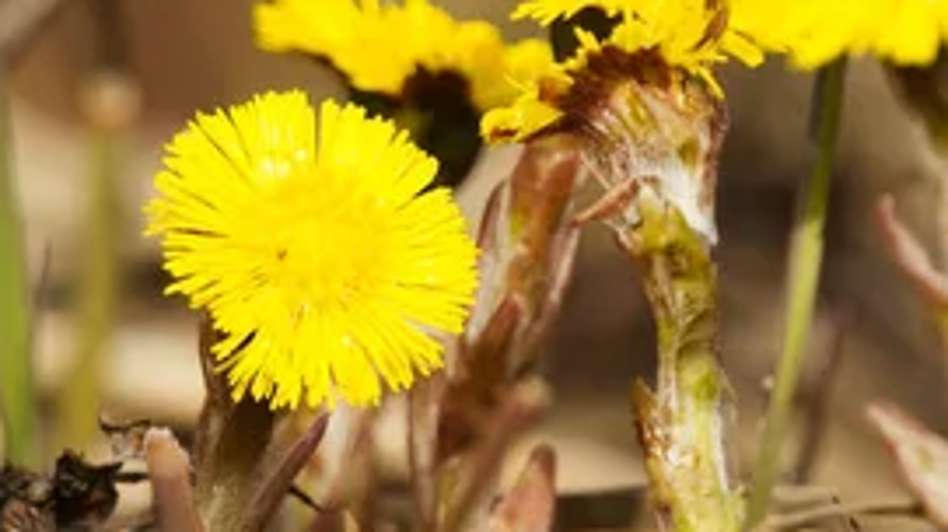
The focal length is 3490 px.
- distance from camera to the thin green stem seen at column 799, row 281?
(1) 37.2 centimetres
(2) 21.8 centimetres
- 2
- The surface at column 613, row 96: more than 10 centimetres from the lens or not?
(1) No
(2) Yes
- 2
- how far the surface at column 613, row 96 from the thin green stem seen at column 799, row 281
(1) 4.5 centimetres
(2) 2.1 centimetres
(3) 9.5 centimetres
(4) 1.0 centimetres
- 2
- Estimate the camera's range to the surface at column 456, row 82.
(1) 35.2 centimetres
(2) 21.8 centimetres
(3) 8.4 centimetres
(4) 13.5 centimetres
- 2
- Checking: how far is the surface at column 599, row 85 from my camera right now?
(1) 20.4 centimetres
(2) 97.8 centimetres
(3) 44.7 centimetres
- 1
- From this vantage point, how far off is the surface at column 264, row 197?
(1) 4.8 centimetres
(2) 9.8 centimetres
(3) 40.8 centimetres
(4) 20.0 centimetres
- 4
